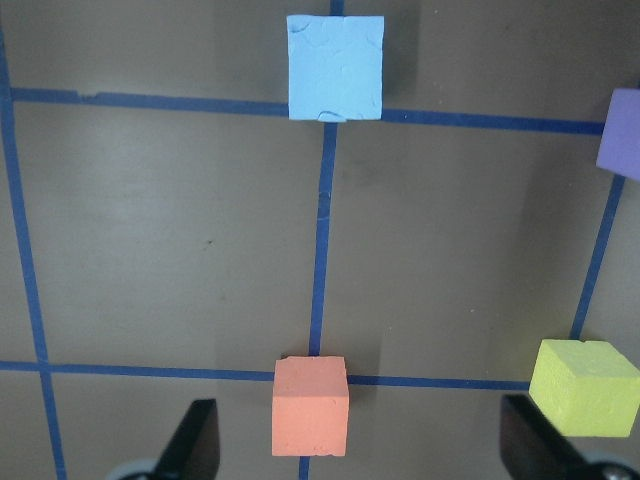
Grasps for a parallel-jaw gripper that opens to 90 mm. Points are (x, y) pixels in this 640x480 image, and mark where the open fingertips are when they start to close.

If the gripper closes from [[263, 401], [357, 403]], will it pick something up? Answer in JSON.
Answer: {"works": true}

